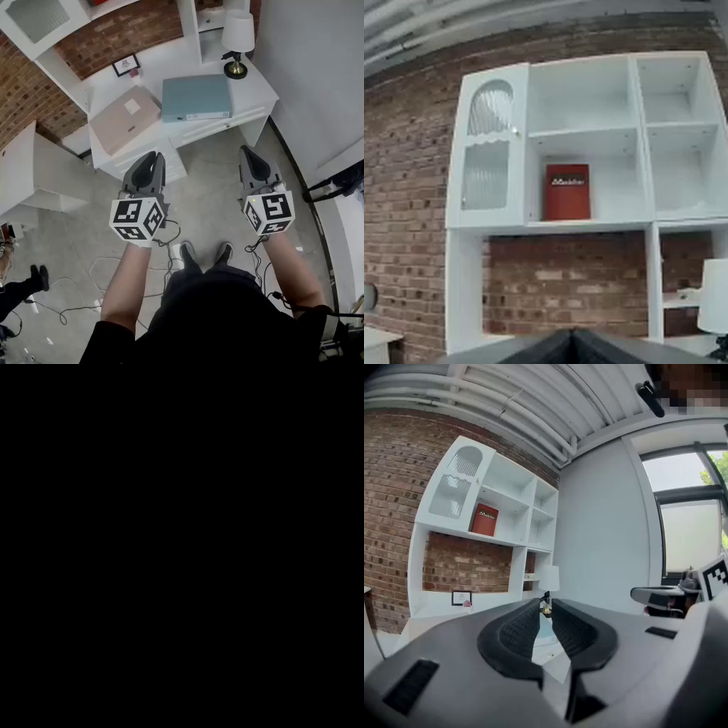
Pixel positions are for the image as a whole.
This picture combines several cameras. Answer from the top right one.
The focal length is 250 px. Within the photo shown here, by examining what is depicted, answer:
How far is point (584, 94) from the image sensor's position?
113.0 cm

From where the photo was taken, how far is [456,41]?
1.706 m

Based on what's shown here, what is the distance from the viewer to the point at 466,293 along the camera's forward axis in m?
0.934

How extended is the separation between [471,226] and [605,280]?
580 millimetres

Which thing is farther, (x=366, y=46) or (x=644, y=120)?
(x=366, y=46)

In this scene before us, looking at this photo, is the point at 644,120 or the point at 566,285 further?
the point at 566,285

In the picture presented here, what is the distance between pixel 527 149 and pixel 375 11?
1468 mm

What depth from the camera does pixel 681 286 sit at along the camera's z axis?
903mm

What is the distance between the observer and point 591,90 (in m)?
1.111

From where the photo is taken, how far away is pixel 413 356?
112.8 centimetres

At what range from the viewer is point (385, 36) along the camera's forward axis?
5.005ft

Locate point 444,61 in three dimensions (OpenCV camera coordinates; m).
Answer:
(-0.708, -0.832, 1.670)

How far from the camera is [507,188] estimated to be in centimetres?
86.9

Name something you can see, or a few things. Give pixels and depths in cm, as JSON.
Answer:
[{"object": "red book", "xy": [564, 193], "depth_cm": 100.1}]

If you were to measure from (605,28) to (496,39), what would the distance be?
69.9 centimetres

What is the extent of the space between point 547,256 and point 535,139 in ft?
1.660

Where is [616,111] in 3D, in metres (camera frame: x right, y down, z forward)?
(0.316, -0.326, 1.114)

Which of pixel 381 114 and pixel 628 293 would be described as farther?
pixel 381 114
